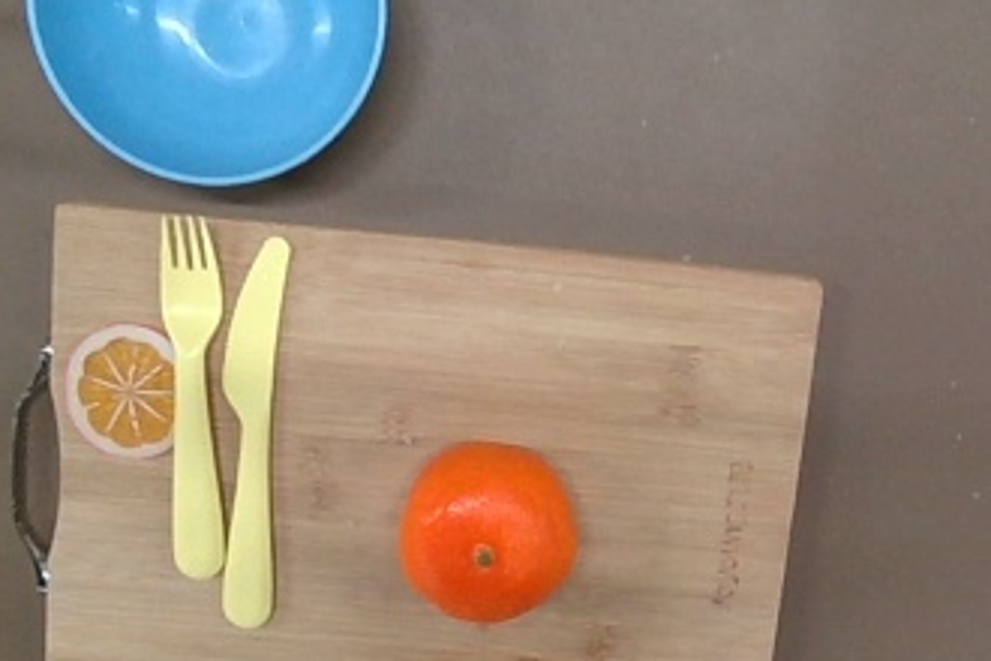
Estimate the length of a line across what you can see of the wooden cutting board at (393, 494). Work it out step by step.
Actual size ≈ 32.6 cm
Edges: (60, 463), (786, 532)
Apparent size = sqrt((786 - 60)^2 + (532 - 463)^2) = 729 px
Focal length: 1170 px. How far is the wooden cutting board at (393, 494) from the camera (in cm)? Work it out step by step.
Distance = focal length * actual size / apparent size = 1170 * 32.6 / 729 = 52.3 cm
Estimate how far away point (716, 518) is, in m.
0.530
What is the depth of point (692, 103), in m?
0.503
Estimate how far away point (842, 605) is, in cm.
54.7
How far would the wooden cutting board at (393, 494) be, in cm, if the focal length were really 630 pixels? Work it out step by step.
Distance = focal length * actual size / apparent size = 630 * 32.6 / 729 = 28.2 cm
